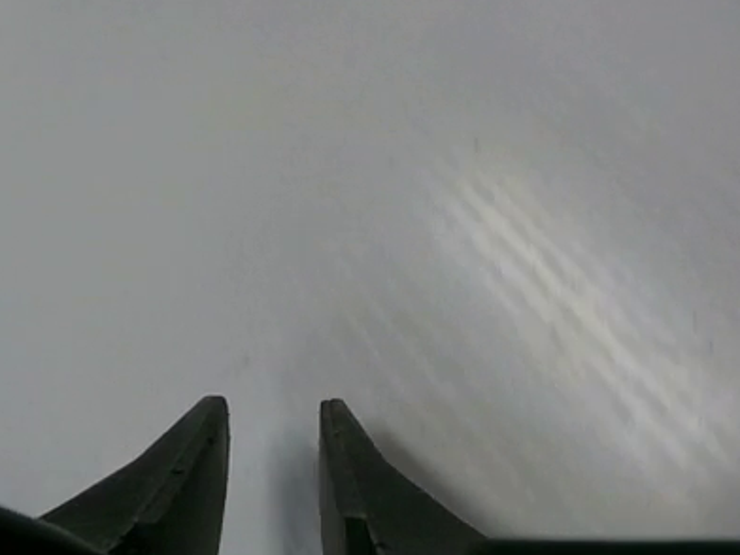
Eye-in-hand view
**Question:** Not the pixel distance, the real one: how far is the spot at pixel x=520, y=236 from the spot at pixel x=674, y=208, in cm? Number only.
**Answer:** 2.8

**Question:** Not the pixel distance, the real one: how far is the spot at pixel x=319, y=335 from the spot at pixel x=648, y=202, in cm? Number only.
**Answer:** 7.2

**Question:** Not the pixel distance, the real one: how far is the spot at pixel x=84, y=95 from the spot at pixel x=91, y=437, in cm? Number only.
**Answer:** 10.9

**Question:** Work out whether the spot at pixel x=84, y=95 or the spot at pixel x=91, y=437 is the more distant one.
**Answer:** spot at pixel x=84, y=95

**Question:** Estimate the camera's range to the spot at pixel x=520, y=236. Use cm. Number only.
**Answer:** 15.3

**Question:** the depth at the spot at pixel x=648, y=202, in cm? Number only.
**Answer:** 14.4

